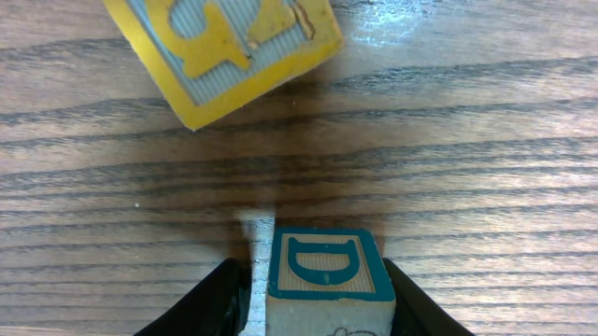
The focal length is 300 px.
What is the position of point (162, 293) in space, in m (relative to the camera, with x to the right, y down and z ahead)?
(-0.047, 0.043, 0.103)

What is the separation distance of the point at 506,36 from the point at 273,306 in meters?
0.085

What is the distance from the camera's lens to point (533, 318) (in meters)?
0.108

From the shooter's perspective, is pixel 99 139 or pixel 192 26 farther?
pixel 99 139

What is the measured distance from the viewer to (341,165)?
86mm

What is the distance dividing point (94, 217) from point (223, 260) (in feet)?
0.139

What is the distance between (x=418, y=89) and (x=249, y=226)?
62 mm

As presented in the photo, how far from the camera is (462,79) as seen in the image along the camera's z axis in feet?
0.255

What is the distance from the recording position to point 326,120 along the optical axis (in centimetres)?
8.1

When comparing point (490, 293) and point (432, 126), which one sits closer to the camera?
point (432, 126)

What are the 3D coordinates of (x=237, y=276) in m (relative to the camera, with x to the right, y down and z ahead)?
(-0.019, 0.032, 0.090)

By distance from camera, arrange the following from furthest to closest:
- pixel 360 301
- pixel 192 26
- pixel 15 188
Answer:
1. pixel 15 188
2. pixel 360 301
3. pixel 192 26

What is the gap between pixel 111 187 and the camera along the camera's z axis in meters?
0.089

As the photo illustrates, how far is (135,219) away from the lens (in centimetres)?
9.3

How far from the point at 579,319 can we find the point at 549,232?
4.3cm

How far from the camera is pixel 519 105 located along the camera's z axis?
0.080 m

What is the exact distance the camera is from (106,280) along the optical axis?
101mm

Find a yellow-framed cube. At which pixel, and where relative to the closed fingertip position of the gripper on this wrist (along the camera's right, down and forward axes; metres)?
[229, 47], offset (-0.010, -0.052, -0.048)
